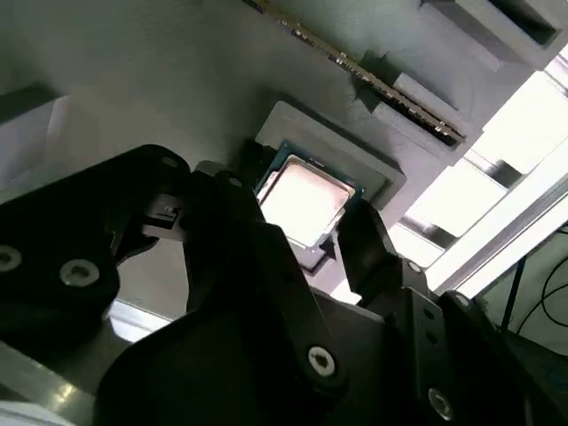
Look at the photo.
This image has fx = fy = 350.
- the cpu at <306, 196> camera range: 13.8 centimeters
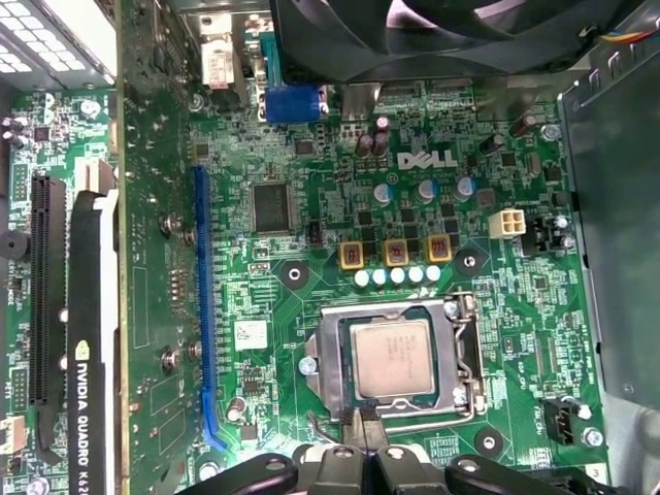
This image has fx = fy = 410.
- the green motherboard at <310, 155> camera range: 17.9 centimeters
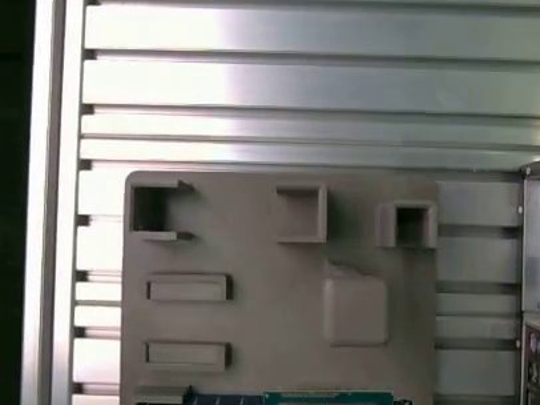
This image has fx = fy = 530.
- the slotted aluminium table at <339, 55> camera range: 37.8 centimeters
